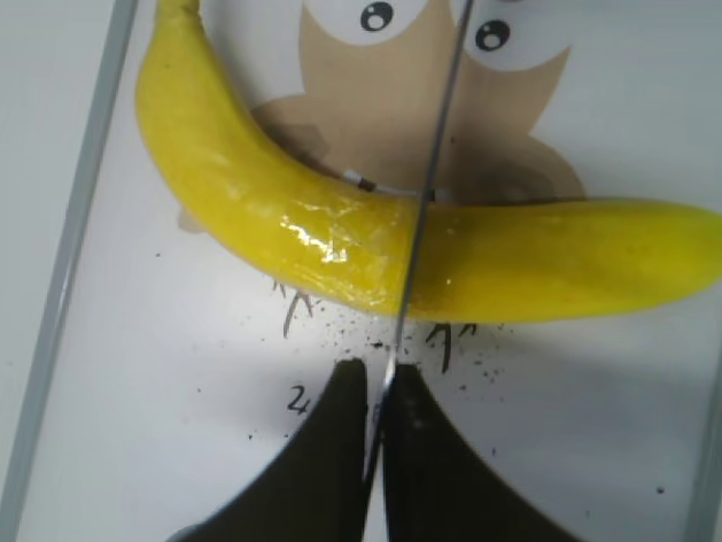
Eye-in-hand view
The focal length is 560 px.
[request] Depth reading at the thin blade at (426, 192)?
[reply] 6.2 inches
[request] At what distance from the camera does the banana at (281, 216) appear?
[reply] 5.7 inches
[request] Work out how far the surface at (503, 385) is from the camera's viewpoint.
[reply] 6.8 inches
